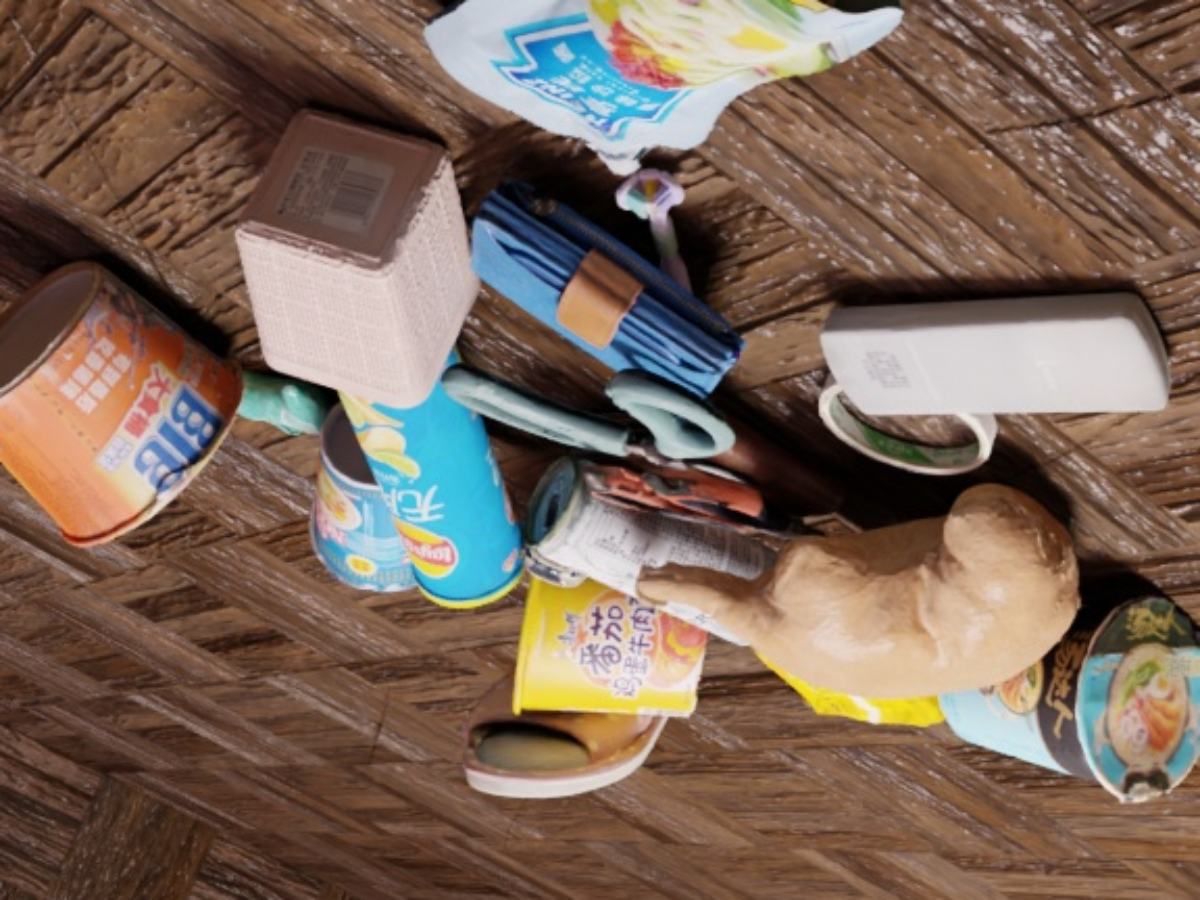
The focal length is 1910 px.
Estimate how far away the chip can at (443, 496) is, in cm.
104.7
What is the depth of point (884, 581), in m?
0.950
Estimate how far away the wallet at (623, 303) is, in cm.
88.2
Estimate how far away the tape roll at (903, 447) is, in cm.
92.5
